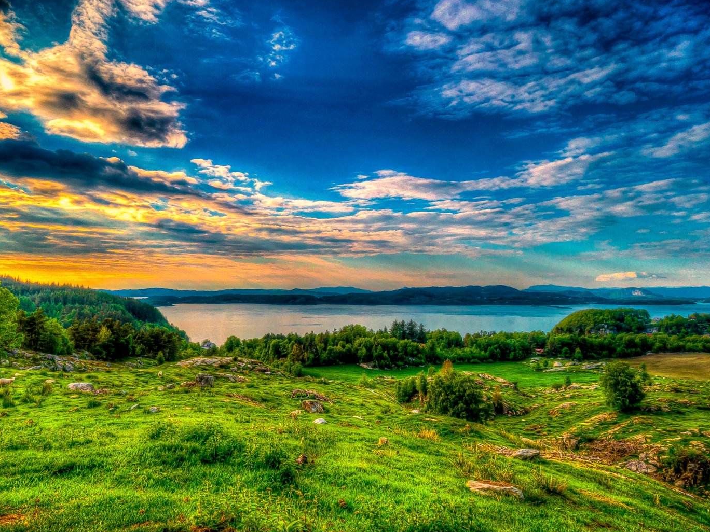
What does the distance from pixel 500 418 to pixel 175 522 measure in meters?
50.4

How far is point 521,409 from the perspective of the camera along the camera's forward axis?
5450cm

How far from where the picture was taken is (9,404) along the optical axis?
15060 mm

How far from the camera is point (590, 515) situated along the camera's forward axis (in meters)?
11.7

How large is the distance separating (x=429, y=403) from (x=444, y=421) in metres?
16.9

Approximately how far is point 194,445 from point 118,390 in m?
17.7

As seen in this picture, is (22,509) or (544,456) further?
(544,456)

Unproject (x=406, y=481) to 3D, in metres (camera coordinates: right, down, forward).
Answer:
(1.26, 6.71, 11.59)

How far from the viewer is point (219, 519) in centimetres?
738

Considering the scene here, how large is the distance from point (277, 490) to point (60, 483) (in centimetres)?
566

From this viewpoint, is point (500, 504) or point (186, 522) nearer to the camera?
point (186, 522)

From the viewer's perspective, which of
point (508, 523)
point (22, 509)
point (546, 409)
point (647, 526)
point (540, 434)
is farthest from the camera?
point (546, 409)

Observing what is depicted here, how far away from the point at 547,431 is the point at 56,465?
42.7 metres

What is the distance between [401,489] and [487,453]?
25.5ft

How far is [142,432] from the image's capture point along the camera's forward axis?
12.0 meters

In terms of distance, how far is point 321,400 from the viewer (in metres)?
33.5

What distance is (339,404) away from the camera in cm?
3444

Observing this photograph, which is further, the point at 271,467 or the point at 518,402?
the point at 518,402

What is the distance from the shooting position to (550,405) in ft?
178

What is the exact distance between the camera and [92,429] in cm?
1211

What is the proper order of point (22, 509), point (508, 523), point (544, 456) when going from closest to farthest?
point (22, 509) → point (508, 523) → point (544, 456)

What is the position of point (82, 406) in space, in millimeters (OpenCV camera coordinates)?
(-14843, 7717, 16359)

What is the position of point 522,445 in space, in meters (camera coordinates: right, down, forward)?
(9.15, 10.77, 23.85)
